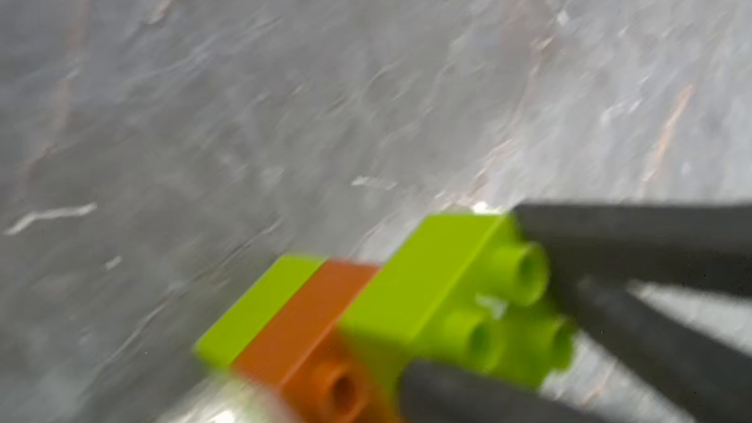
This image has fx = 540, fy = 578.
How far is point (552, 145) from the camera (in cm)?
20.7
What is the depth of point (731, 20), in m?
0.313
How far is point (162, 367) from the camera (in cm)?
12.0
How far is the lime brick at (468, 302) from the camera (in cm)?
9.4
